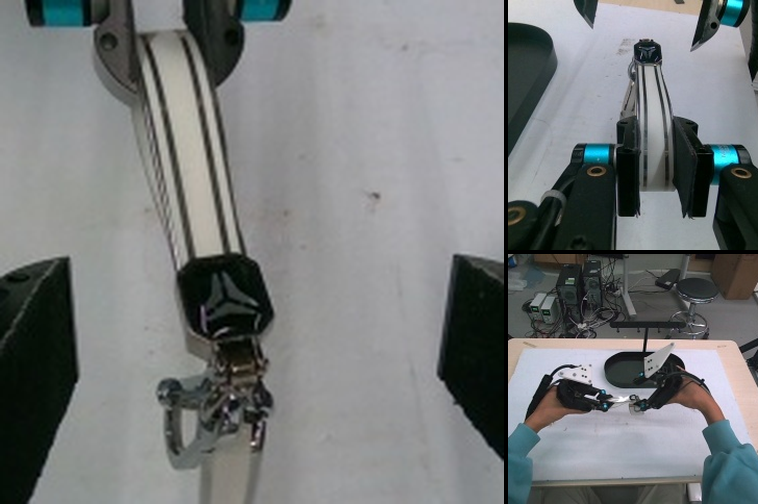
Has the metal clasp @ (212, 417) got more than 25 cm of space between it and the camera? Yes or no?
no
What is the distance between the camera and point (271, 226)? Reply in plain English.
Estimated at 29.6 cm.
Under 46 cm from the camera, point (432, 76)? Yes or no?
yes
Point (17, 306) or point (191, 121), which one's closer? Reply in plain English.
Closer: point (17, 306)
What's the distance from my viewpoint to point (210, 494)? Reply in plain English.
About 12.7 cm from the camera.
